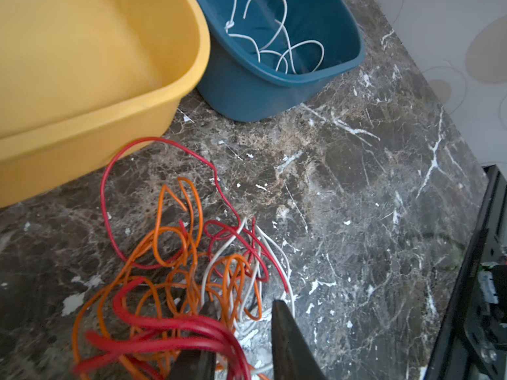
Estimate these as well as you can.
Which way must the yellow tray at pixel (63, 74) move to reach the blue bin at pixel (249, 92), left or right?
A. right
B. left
A

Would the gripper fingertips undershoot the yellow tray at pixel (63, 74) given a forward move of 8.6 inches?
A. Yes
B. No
B

